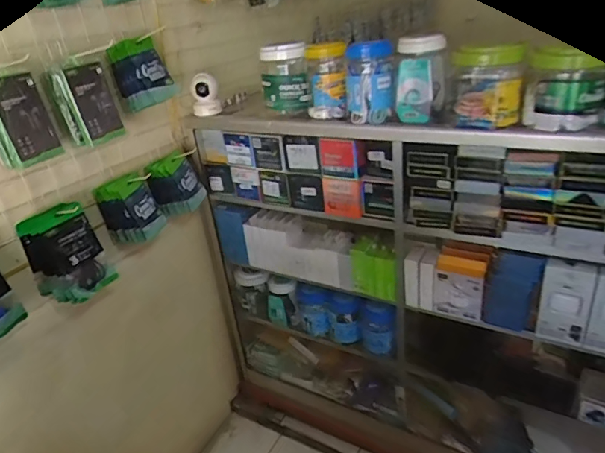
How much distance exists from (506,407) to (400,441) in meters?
0.406

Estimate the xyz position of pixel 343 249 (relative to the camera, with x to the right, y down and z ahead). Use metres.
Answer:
(0.107, 0.061, 1.152)

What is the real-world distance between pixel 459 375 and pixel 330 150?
676 millimetres

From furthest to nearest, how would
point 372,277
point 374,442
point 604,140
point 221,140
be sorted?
1. point 374,442
2. point 221,140
3. point 372,277
4. point 604,140

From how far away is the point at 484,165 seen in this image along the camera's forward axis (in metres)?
0.816

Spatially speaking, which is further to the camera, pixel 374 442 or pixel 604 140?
pixel 374 442

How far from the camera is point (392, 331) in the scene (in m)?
1.222

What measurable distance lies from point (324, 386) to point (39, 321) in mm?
891

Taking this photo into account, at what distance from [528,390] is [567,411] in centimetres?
9.4

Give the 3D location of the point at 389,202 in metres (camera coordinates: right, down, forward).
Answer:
(0.201, -0.056, 1.025)

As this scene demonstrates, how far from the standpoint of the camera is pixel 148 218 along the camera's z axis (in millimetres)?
1095

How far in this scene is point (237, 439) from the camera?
69.58 inches

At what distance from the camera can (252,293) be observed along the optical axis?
1503 mm

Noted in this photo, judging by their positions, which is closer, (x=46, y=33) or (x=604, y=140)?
(x=604, y=140)

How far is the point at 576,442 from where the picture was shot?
106.9cm

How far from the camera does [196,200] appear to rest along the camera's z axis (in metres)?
1.264

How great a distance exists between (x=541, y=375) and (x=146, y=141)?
119.9 cm

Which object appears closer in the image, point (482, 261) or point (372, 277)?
point (482, 261)

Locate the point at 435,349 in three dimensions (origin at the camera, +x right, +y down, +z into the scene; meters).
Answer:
(0.353, 0.326, 1.175)

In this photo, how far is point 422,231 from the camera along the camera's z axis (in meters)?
0.998

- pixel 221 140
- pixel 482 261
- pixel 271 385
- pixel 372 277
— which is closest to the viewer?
pixel 482 261

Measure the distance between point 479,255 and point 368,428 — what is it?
81.5cm

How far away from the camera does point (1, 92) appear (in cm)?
79.2
